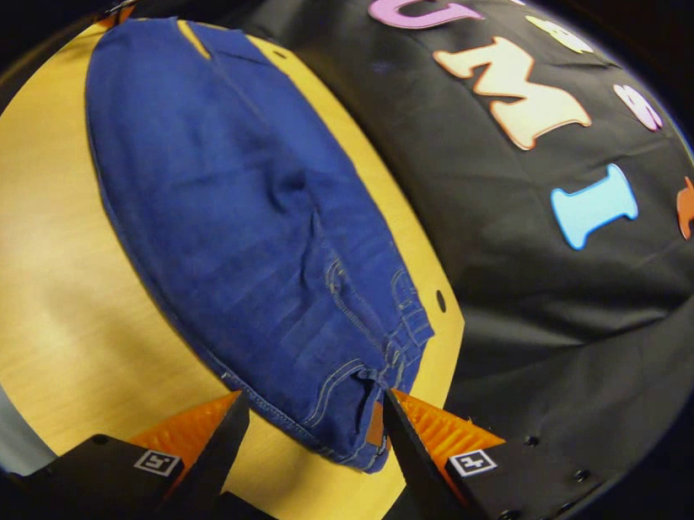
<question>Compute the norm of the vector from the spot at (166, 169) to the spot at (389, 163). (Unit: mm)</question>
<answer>572 mm</answer>
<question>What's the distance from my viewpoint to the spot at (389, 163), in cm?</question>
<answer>64 cm</answer>
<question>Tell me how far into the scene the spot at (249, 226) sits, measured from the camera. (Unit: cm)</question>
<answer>21 cm</answer>
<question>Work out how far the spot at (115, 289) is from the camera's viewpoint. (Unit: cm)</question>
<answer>11 cm</answer>
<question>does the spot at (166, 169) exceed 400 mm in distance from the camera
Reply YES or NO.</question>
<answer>NO</answer>
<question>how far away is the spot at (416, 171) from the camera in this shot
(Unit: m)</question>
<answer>0.61 m</answer>
